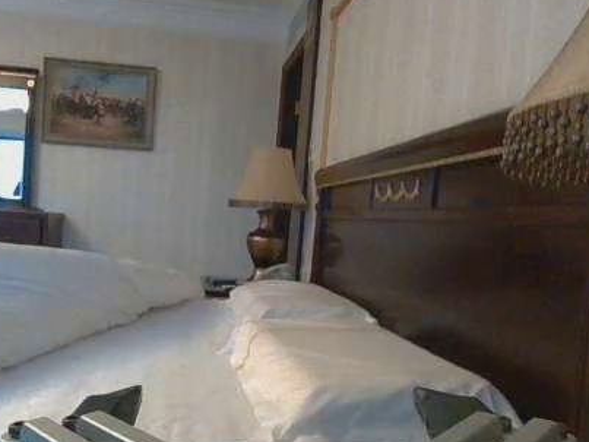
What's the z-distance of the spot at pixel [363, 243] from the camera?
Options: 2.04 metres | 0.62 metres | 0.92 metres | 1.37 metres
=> 2.04 metres
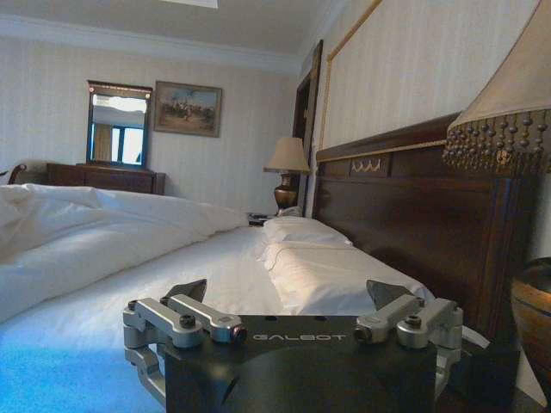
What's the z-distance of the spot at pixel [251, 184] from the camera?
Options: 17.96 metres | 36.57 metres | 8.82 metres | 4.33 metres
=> 4.33 metres
